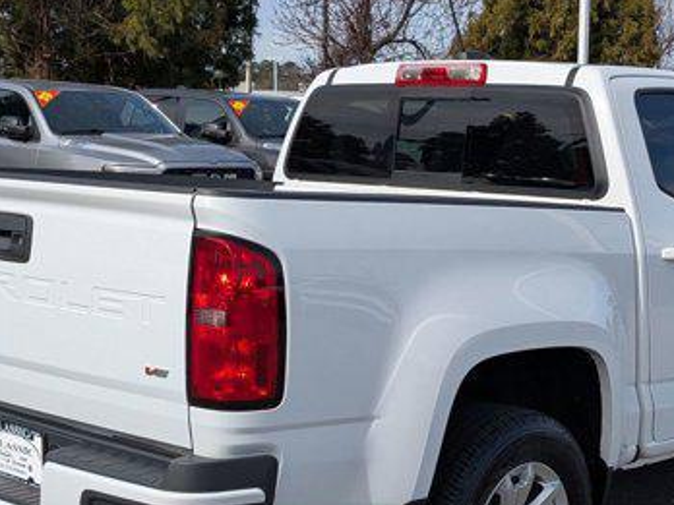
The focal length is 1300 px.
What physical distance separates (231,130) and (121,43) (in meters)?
8.00

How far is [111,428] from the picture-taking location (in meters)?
3.57

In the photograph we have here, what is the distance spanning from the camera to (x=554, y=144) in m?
4.79

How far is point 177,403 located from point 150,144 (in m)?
9.98

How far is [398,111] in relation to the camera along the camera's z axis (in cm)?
525

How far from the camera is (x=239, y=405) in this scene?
10.9 ft

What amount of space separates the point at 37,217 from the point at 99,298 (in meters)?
0.35

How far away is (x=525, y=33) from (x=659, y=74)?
73.6ft

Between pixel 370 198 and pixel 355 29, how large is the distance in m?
21.2

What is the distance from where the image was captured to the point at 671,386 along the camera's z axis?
4672 mm

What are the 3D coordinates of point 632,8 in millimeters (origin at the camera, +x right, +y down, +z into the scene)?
(6049, -4998, 26500)

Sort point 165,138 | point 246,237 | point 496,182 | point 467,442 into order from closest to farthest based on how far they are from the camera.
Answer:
point 246,237 → point 467,442 → point 496,182 → point 165,138

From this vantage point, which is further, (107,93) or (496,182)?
(107,93)

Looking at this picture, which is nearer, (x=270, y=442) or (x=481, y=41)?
(x=270, y=442)

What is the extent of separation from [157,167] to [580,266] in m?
8.71

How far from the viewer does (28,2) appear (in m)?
23.0

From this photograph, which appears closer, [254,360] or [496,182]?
[254,360]

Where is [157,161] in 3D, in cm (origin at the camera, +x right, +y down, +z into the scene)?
(-172, -87, 1261)

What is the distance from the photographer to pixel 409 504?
12.0ft

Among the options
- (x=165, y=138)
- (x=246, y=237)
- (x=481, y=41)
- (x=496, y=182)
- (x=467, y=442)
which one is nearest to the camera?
(x=246, y=237)

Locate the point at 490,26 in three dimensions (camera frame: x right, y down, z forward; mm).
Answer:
(3123, -4589, 26346)

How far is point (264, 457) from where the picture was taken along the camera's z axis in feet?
11.1

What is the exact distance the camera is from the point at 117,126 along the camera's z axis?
45.8ft
